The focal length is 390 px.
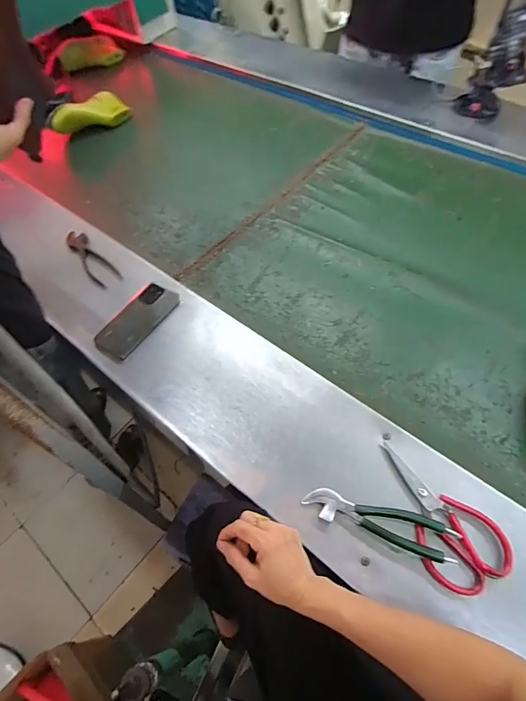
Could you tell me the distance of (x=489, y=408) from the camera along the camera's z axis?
25.60 inches

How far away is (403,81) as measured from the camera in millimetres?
1207

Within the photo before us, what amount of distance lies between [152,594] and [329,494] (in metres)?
0.933

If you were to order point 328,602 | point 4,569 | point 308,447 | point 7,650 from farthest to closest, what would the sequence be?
1. point 4,569
2. point 7,650
3. point 308,447
4. point 328,602

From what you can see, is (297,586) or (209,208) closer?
(297,586)

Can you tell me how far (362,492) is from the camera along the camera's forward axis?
1.813 ft

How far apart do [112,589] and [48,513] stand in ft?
1.163

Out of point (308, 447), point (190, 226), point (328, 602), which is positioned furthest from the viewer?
point (190, 226)

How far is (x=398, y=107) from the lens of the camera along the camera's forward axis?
3.726ft

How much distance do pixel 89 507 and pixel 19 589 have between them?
321mm

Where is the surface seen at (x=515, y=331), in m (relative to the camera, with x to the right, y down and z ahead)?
(0.456, -0.032, 0.744)

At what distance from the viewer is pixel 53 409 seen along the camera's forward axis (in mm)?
443

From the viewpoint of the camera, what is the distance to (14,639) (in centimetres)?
107.7

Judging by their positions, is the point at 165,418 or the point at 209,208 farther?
the point at 209,208

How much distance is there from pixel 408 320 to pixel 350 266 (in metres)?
0.162

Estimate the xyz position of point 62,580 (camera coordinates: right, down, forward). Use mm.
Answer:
(-656, 754, 1171)

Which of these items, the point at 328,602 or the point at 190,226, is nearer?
the point at 328,602

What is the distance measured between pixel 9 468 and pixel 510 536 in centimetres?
158.1

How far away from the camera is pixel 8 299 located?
24.33 inches

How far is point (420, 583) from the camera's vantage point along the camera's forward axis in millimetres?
488

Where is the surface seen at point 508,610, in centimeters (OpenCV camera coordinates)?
(29.2, 31.3, 46.8)

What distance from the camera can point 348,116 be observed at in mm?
1134

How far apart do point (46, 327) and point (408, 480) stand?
68.1cm
